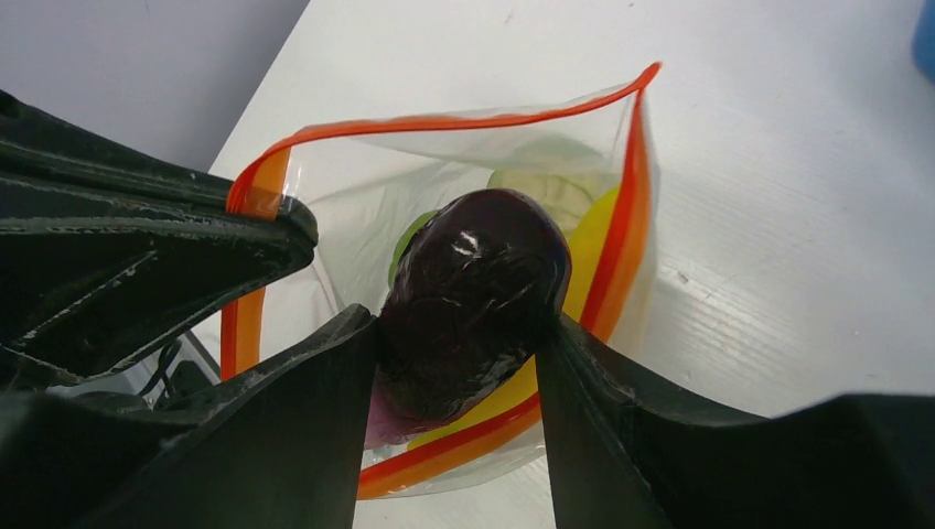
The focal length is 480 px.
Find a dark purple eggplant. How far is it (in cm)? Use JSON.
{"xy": [472, 309], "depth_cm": 11.5}
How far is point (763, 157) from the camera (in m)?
0.304
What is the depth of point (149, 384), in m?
0.478
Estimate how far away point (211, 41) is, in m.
0.535
